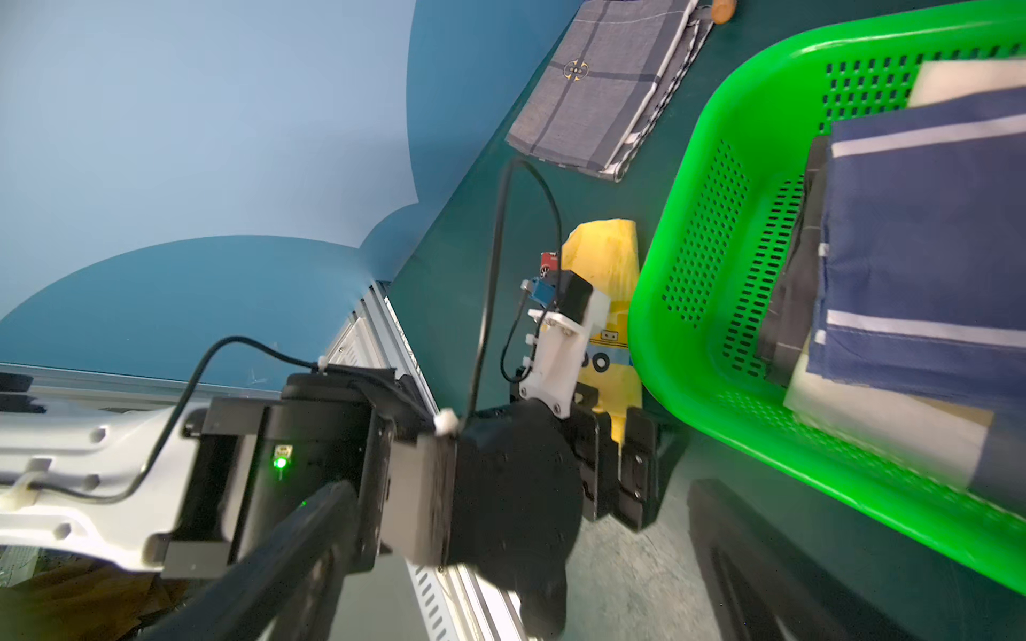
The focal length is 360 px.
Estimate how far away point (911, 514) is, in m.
0.165
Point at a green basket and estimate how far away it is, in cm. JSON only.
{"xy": [839, 72], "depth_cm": 24.6}
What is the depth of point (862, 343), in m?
0.217
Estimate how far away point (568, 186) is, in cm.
46.4
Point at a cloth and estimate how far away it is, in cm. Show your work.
Position in the image: (920, 305)
Endpoints: (917, 108), (917, 393)
Apparent size = 393 - 108 = 285 px
Actual size ≈ 15.0 cm
Depth = focal length * actual size / apparent size = 360 * 15.0 / 285 = 18.9 cm
